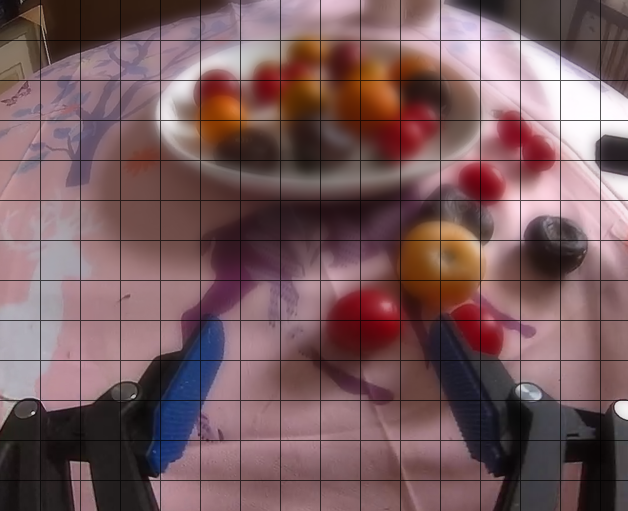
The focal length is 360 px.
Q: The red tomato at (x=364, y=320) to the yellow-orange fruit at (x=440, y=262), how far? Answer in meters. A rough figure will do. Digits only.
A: 0.04
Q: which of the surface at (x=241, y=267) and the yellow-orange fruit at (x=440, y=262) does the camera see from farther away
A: surface at (x=241, y=267)
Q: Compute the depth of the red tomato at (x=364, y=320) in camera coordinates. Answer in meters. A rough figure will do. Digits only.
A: 0.15
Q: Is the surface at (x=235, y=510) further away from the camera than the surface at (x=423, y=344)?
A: No
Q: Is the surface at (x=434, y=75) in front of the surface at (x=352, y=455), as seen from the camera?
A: No
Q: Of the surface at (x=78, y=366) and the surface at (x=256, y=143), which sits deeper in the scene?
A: surface at (x=256, y=143)
